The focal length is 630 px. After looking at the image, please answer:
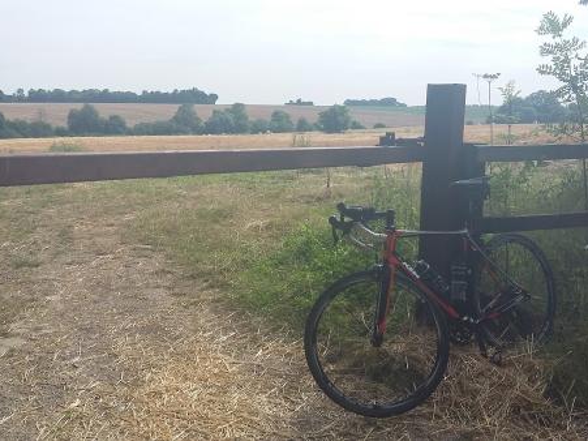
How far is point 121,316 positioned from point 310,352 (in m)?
2.37

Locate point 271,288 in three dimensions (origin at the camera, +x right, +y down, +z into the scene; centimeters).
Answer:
(-20, 61, 560)

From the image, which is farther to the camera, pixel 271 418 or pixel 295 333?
pixel 295 333

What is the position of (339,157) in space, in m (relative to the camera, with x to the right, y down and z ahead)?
(0.27, -0.38, 3.79)

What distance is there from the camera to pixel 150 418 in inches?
134

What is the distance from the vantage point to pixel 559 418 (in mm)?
3388

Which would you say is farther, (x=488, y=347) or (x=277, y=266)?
(x=277, y=266)

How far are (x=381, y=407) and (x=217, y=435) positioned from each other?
900 mm

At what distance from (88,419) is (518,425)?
7.55ft

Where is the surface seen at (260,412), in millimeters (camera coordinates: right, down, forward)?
(-191, 1077, 3495)

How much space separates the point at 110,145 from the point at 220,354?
2956 centimetres

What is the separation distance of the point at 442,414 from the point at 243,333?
178 cm

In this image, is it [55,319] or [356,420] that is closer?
[356,420]

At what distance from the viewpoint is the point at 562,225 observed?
14.3 ft

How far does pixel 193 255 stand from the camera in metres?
7.25

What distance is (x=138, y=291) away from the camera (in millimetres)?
6020

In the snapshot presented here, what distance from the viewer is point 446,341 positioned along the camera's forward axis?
135 inches

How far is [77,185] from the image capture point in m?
15.3

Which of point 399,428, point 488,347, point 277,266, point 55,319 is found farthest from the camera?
point 277,266

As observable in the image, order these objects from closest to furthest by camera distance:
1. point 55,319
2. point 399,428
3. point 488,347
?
point 399,428 < point 488,347 < point 55,319

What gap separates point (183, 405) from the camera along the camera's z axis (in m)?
3.55

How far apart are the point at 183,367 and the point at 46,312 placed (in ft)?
6.21

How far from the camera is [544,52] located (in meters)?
5.89
